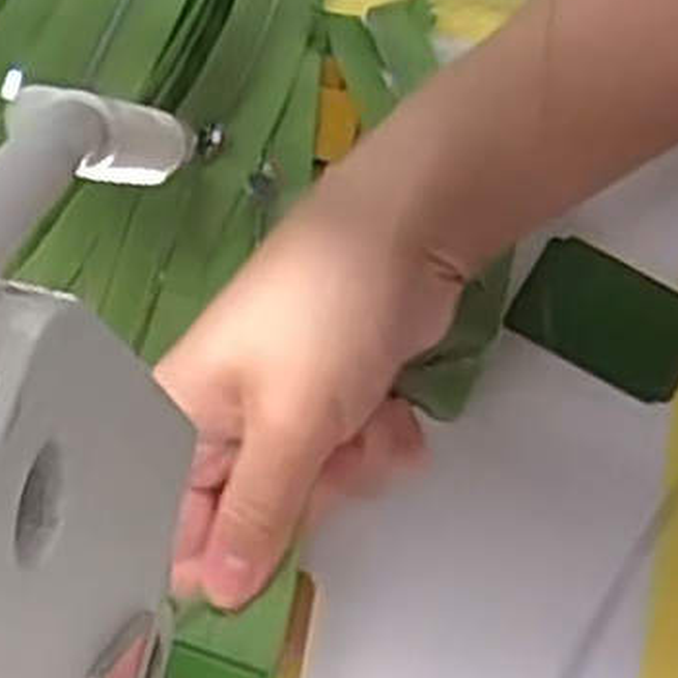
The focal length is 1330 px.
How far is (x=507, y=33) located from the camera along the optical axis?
34.1 centimetres

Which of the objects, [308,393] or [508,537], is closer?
[308,393]

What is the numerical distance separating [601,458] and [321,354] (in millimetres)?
119

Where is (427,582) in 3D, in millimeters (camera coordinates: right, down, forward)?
(26, 70, 384)

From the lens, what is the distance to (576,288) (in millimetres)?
410

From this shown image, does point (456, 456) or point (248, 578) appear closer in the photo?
point (248, 578)

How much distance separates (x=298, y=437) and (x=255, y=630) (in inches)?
2.18

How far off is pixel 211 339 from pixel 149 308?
6.9 cm

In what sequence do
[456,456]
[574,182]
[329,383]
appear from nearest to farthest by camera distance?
1. [329,383]
2. [574,182]
3. [456,456]

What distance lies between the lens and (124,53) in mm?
393

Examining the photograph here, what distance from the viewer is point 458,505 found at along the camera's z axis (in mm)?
387

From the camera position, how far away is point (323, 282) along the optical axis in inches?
12.34

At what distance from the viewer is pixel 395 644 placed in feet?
1.25

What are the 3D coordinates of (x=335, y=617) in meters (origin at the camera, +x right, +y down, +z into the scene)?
(-0.001, 0.079, 0.379)

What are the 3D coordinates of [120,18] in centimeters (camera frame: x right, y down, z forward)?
(-6.5, -9.5, 39.8)

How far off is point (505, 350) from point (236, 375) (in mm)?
105

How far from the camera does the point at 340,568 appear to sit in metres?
0.38

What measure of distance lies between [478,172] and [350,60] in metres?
0.11

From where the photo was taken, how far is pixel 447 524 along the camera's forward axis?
387 millimetres

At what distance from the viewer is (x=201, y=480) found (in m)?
0.34

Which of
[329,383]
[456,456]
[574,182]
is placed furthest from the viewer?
[456,456]

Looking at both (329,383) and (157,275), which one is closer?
(329,383)

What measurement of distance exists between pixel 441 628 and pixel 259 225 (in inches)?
5.17
